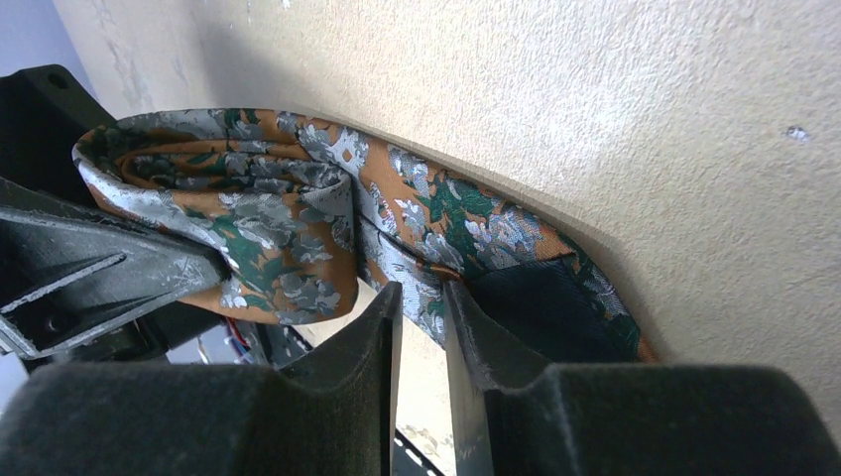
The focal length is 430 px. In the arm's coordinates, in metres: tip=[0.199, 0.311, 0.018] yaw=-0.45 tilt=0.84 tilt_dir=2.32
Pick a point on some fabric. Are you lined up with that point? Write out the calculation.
Fabric: pixel (319, 207)
Going straight down, the gripper lands at: (426, 287)
Offset right in the image ≈ -0.037 m
Offset up in the image ≈ 0.023 m
Image right, in the arm's axes = (cos(yaw), sin(yaw)) = (cos(-0.45), sin(-0.45)) = (0.900, -0.435)
Image up, in the arm's axes = (-sin(yaw), cos(yaw)) = (0.435, 0.900)
Move = offset right * image right + offset up * image up = -0.037 * (0.900, -0.435) + 0.023 * (0.435, 0.900) = (-0.023, 0.037) m
New position = tip + move = (0.199, 0.311) + (-0.023, 0.037) = (0.176, 0.348) m
Distance to move = sqrt((-0.023)^2 + 0.037^2) = 0.044 m
Lined up (within 0.02 m)? 0.044 >= 0.02, so no
